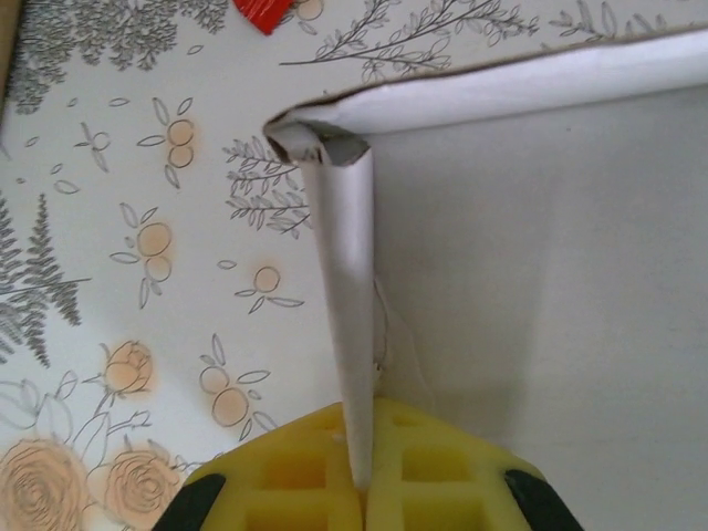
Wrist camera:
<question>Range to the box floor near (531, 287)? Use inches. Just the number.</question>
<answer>4.5</answer>
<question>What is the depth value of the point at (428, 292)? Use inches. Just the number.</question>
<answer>4.7</answer>
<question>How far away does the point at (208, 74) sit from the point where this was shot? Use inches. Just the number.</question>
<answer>5.7</answer>
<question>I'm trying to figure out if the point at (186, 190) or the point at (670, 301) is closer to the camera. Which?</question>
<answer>point at (670, 301)</answer>
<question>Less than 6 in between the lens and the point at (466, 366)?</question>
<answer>Yes</answer>
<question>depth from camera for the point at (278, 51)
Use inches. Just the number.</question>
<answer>5.5</answer>
